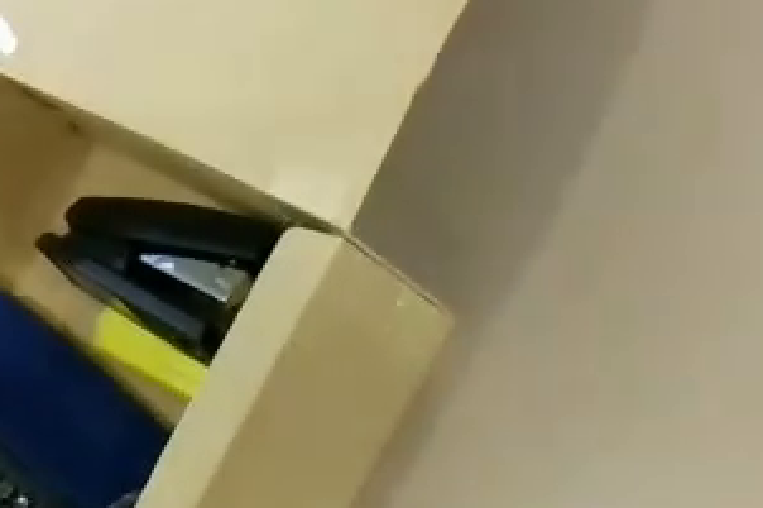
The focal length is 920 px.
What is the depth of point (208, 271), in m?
0.35
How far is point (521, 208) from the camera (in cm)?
31.7
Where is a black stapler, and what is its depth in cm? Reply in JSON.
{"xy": [170, 264], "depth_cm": 36.4}
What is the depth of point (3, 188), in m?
0.44
